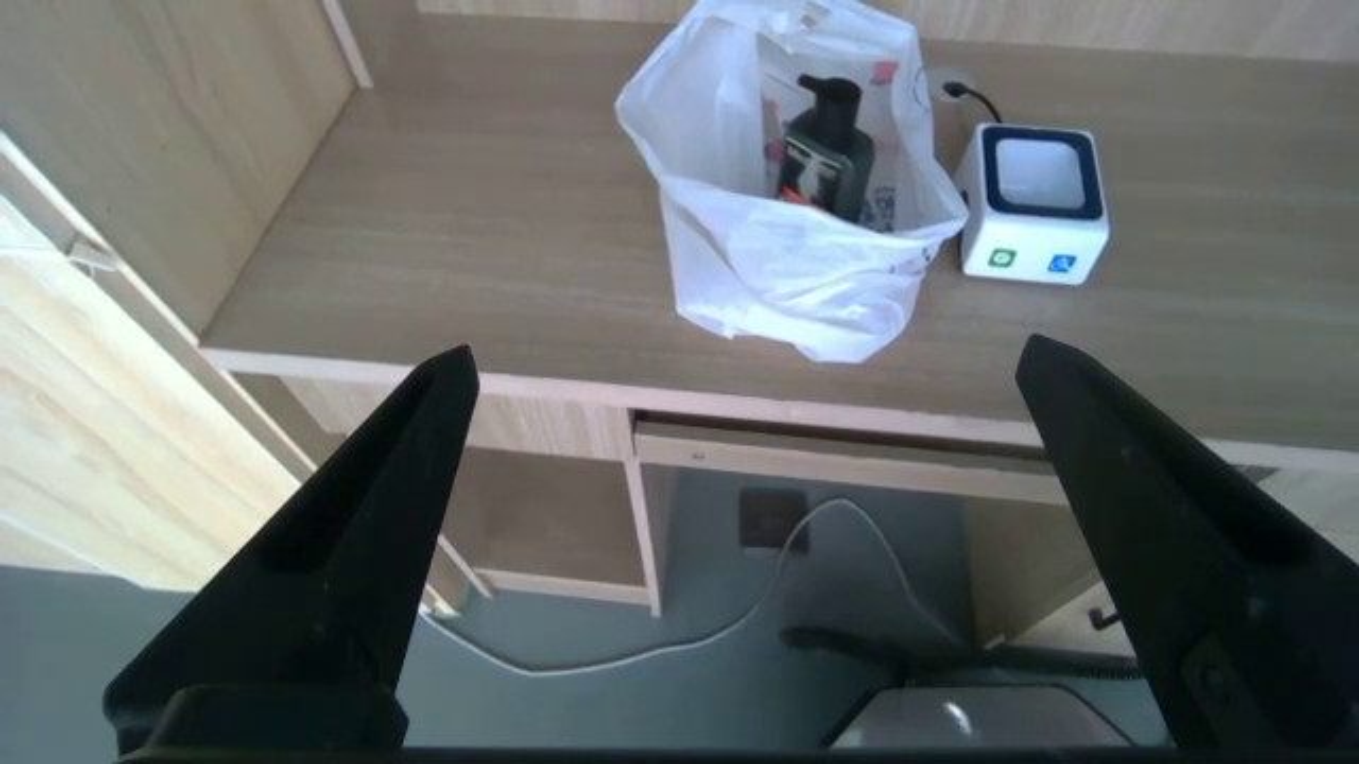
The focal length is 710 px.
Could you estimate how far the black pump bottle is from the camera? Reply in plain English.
The distance between the camera and the black pump bottle comes out to 48.7 centimetres.
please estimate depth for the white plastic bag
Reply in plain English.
Measured from the camera, the white plastic bag is 58.8 centimetres away.
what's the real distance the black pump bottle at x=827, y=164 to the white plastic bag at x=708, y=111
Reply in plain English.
The white plastic bag at x=708, y=111 lies at a distance from the black pump bottle at x=827, y=164 of about 15.0 centimetres.
